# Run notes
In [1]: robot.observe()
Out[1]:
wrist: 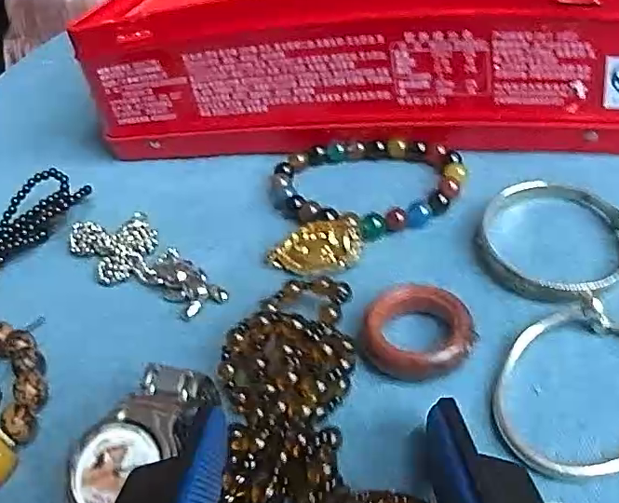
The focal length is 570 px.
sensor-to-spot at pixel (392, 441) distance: 12 centimeters
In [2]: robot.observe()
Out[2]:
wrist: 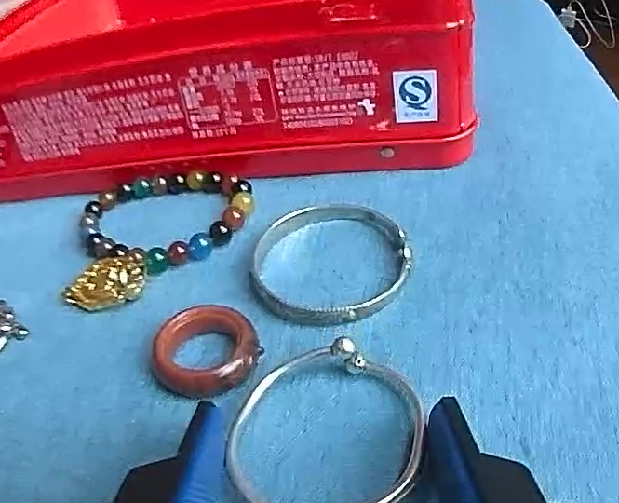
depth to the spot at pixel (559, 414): 12 centimeters
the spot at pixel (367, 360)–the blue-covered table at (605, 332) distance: 6 centimeters
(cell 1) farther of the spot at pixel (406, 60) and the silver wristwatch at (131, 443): the spot at pixel (406, 60)
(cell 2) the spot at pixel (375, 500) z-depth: 11 centimeters
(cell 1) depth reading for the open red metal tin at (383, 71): 19 centimeters
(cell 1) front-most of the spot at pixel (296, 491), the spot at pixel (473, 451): the spot at pixel (473, 451)
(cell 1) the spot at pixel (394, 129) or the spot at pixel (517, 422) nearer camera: the spot at pixel (517, 422)
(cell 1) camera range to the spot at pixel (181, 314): 17 centimeters
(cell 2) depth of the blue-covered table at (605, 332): 14 centimeters
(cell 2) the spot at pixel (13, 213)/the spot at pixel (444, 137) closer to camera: the spot at pixel (444, 137)
